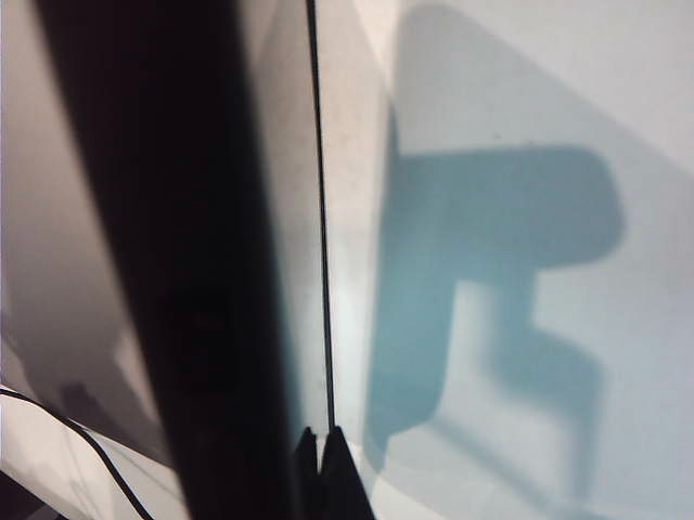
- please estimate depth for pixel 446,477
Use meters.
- 0.157 meters
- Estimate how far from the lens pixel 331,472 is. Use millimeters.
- 82 millimeters
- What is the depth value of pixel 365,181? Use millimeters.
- 129 millimeters
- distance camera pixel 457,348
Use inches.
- 5.3 inches
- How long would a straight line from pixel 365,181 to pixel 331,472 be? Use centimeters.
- 7.3 centimeters
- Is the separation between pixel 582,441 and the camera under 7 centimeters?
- No
